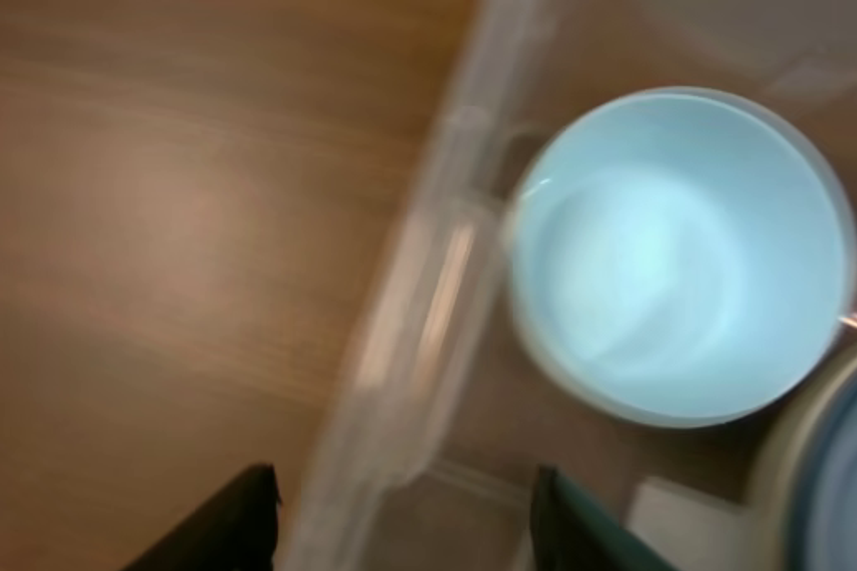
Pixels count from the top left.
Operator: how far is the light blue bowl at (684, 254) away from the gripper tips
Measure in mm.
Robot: approx. 188 mm
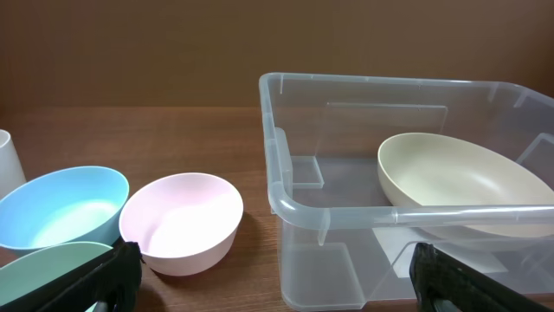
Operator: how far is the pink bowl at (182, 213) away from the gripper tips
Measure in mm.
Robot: approx. 262 mm
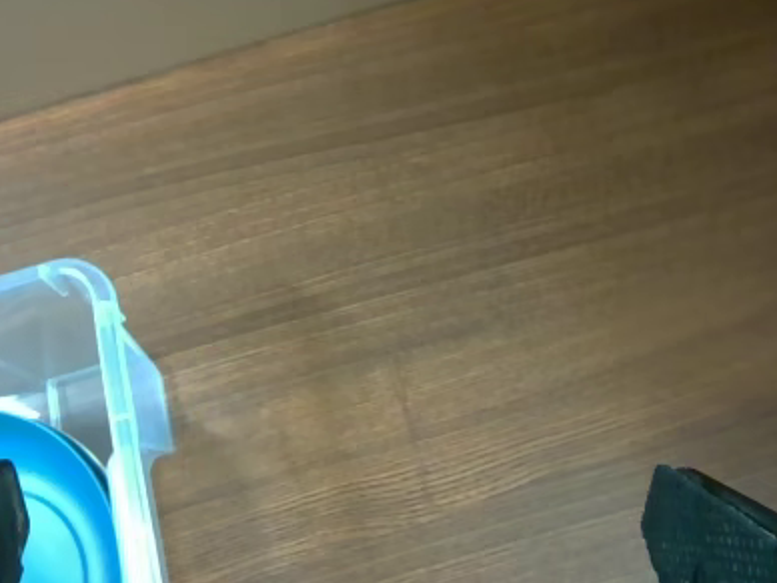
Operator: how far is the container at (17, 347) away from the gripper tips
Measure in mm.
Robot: approx. 339 mm
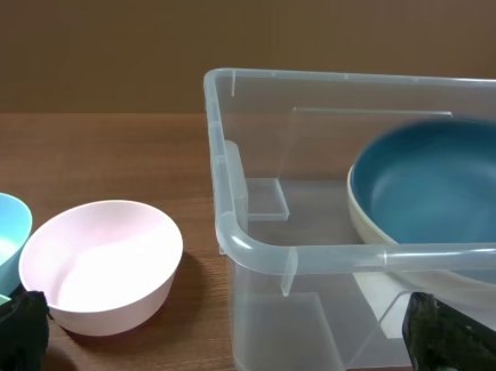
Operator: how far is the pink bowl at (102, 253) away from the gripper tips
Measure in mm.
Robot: approx. 262 mm
